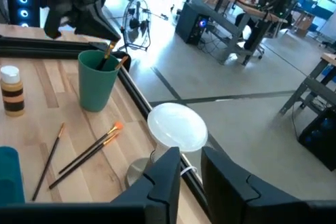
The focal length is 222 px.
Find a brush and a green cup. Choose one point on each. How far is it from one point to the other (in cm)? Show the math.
Brush: pixel (104, 61), depth: about 49.3 cm
Green cup: pixel (99, 85), depth: about 46.7 cm
Difference in the image plane: about 5.7 cm
Depth difference = 49.3 - 46.7 = 2.6 cm
Straight-line distance = sqrt(difference in the image plane^2 + depth difference^2) = sqrt(5.7^2 + 2.6^2) = 6.3 cm
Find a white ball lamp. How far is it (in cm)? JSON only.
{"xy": [176, 128], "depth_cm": 31.6}
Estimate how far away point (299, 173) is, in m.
2.04
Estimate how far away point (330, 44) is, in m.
5.02
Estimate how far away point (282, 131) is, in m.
2.51
